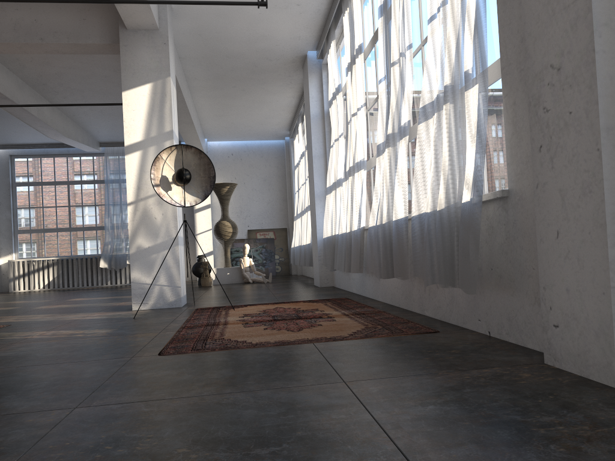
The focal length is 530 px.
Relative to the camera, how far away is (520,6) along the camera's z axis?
274cm

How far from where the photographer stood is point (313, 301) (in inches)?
249

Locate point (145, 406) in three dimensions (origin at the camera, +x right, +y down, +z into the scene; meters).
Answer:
(-0.73, 0.65, 2.10)

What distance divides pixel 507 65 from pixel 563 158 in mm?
904

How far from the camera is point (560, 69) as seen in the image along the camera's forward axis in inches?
87.4

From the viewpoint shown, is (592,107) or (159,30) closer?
(592,107)

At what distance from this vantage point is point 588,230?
2098 millimetres

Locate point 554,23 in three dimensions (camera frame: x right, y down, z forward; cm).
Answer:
(95, -93, 225)

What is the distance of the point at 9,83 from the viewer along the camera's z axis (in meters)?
9.00

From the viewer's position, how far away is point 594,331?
6.87ft

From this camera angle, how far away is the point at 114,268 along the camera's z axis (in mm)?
14124

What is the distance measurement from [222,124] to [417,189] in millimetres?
10465

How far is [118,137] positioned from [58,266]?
3.87 m

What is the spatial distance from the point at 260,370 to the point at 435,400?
1.00m

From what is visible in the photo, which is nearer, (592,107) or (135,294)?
(592,107)

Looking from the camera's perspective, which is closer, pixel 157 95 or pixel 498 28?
pixel 498 28

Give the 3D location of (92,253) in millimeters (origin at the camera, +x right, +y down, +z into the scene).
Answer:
(-6621, 321, 14836)

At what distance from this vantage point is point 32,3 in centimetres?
656

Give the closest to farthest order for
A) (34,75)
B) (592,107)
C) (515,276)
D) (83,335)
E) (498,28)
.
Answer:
(592,107)
(515,276)
(498,28)
(83,335)
(34,75)

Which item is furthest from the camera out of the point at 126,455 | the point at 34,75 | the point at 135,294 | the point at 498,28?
the point at 34,75

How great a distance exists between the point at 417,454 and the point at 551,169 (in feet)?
4.74

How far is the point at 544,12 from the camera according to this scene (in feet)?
7.60

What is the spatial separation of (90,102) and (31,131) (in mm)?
3117
